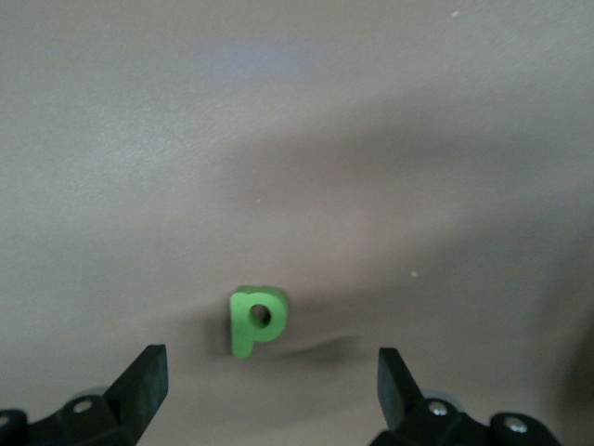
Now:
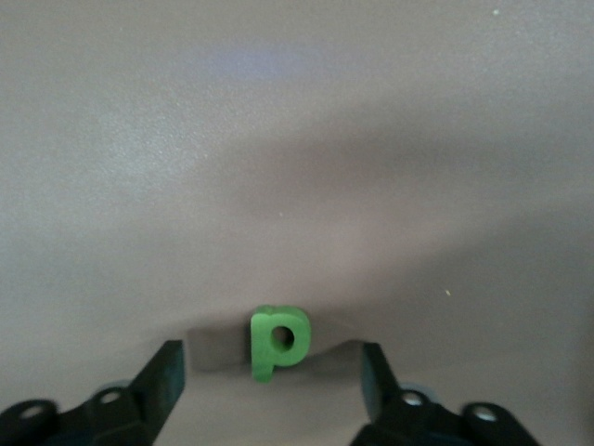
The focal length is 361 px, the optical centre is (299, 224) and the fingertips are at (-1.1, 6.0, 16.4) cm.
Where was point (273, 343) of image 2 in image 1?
[251, 321]
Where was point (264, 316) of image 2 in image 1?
[243, 295]
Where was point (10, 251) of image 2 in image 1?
[4, 234]
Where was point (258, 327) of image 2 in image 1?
[237, 306]
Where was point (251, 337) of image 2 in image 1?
[231, 316]
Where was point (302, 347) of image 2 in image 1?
[278, 323]
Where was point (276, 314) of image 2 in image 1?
[253, 293]
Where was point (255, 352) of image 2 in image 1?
[235, 330]
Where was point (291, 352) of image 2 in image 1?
[269, 329]
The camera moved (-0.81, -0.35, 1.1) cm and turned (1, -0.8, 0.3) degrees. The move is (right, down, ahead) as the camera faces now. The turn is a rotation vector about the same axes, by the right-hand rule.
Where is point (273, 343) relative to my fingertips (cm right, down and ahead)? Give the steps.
Match in image 1: (251, 321)
Lens distortion: small
Without the rotation = (251, 321) rotated by (-1, 0.8, -0.3) degrees = (256, 328)
Shift in x = 256 − 273 = -17 px
Pixels from centre = 256 − 299 = -43 px
Depth = (focal length × move right − pixels from centre × move ahead) / shift = (361 × (-0.81) − (-43) × 1.1) / (-17) = (-292.41 − (-47.3)) / (-17) = -245.11 / (-17) = 14.4 cm
Right of the camera = (x − centre x) × depth / focal length = (273 − 299) × 14.4 / 361 = -1.0 cm
Down from the camera = (y − centre y) × depth / focal length = (343 − 224) × 14.4 / 361 = 4.7 cm
Offset = (right, down, depth) − fingertips = (-1.0, 4.7, 14.4) − (-1.1, 6.0, 16.4) = (0.1, -1.3, -2.0) cm
Is that point where the fingertips would close? maybe
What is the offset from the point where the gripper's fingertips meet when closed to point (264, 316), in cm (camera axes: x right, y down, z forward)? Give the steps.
Match in image 1: (243, 295)
Lens distortion: small
Without the rotation = (243, 295) rotated by (-1, 0.8, -0.3) degrees = (248, 302)
Shift in x = 248 − 264 = -16 px
Pixels from centre = 248 − 299 = -51 px
Depth = (focal length × move right − pixels from centre × move ahead) / shift = (361 × (-0.81) − (-51) × 1.1) / (-16) = (-292.41 − (-56.1)) / (-16) = -236.31 / (-16) = 14.8 cm
Right of the camera = (x − centre x) × depth / focal length = (264 − 299) × 14.8 / 361 = -1.4 cm
Down from the camera = (y − centre y) × depth / focal length = (316 − 224) × 14.8 / 361 = 3.8 cm
Offset = (right, down, depth) − fingertips = (-1.4, 3.8, 14.8) − (-1.1, 6.0, 16.4) = (-0.3, -2.2, -1.6) cm
Is that point where the fingertips would close? no
